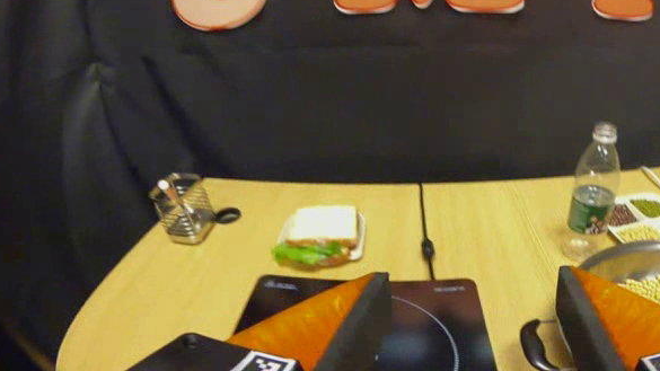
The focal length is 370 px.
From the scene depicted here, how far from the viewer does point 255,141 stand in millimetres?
753

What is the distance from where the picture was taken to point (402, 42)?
1.796 ft

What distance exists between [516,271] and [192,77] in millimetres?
729

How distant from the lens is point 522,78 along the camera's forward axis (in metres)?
0.518

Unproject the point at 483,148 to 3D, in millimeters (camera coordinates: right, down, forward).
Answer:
(285, -75, 618)

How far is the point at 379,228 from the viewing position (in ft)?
1.863

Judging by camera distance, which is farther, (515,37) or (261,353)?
(515,37)

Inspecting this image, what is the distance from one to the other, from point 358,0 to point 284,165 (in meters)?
0.404

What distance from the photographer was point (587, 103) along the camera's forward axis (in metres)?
0.503

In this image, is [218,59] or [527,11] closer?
[527,11]

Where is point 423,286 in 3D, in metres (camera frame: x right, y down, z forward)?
(0.102, 0.143, 0.412)

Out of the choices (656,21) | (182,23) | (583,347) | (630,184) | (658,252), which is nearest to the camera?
(583,347)

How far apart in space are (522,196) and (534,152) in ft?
0.345

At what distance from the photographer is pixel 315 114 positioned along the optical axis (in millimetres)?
675

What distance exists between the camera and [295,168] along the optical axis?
0.763m

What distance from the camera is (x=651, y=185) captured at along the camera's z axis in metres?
0.479

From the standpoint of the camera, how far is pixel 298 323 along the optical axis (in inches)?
4.82

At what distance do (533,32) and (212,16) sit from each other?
61.5cm

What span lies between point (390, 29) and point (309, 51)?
0.156 meters

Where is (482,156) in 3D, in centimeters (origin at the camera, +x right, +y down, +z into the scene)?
(28.6, -5.9, 62.9)

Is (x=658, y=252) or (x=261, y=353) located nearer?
(x=261, y=353)

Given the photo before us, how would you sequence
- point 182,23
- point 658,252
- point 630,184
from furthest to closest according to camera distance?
point 182,23, point 630,184, point 658,252

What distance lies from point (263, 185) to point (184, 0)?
0.466m
